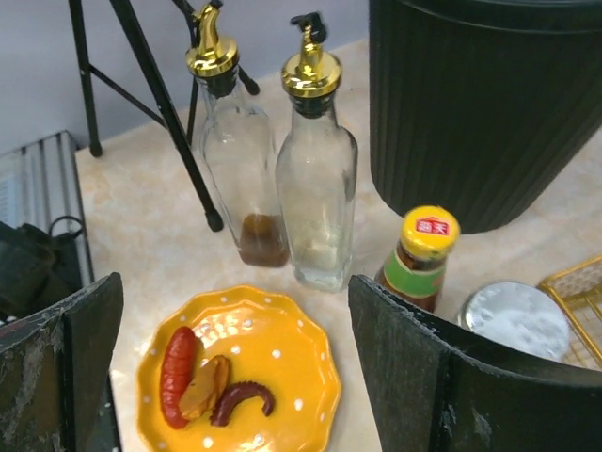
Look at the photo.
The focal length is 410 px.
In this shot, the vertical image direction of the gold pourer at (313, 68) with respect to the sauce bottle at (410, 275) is up.
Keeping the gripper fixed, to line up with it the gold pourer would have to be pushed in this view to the left.
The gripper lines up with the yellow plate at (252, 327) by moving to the right.
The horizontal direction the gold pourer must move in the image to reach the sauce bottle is right.
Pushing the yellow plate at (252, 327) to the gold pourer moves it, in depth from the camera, closer
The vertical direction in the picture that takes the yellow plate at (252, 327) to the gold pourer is up.
